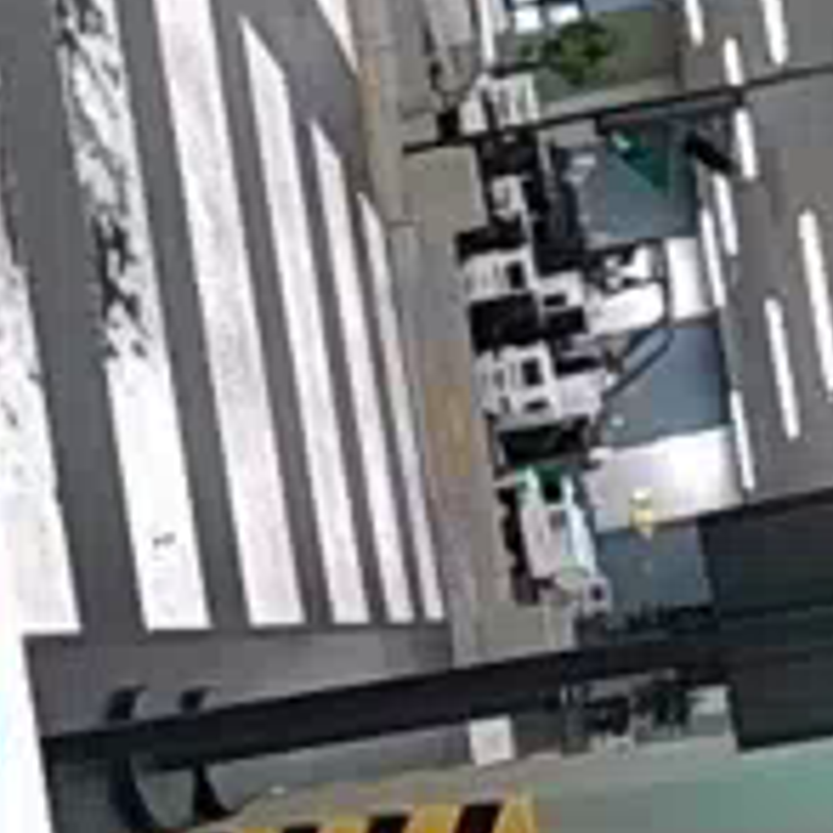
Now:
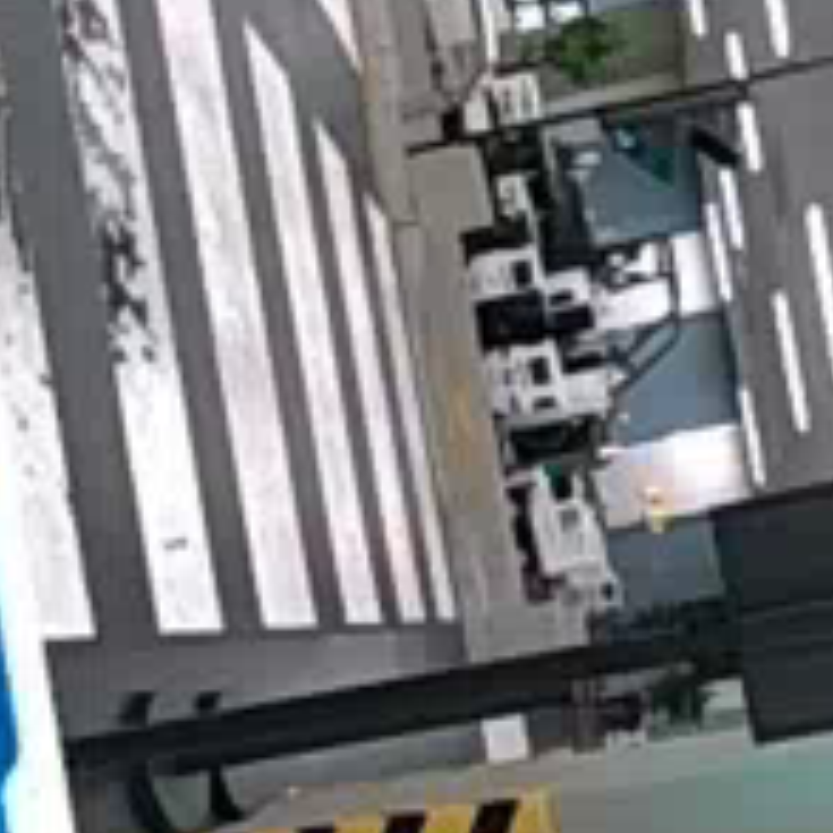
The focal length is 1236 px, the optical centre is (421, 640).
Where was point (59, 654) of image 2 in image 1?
[43, 651]
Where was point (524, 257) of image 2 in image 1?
[518, 259]
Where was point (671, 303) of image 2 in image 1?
[663, 307]
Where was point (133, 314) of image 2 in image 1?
[124, 310]
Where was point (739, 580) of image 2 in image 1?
[726, 587]
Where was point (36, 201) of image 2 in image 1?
[30, 195]
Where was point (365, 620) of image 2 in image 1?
[353, 620]
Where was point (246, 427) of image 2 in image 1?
[237, 428]
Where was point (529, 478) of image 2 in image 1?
[520, 480]
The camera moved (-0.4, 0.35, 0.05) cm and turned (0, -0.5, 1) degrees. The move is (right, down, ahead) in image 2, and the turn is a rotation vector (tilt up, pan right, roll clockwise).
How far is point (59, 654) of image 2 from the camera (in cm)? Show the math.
Match in image 1: (43, 651)
Lens distortion: small
Corrected for the turn = (43, 651) rotated by (0, 0.5, -1) degrees = (55, 657)
Disparity in x = 55 − 59 = -4 px, too small to triangulate
Depth by eye ≈ 227.9 cm
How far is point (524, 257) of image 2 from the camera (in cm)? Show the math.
Match in image 1: (518, 259)
Lens distortion: small
Corrected for the turn = (518, 259) rotated by (0, 0.5, -1) degrees = (522, 257)
Disparity in x = 522 − 524 = -2 px, too small to triangulate
Depth by eye ≈ 824.0 cm
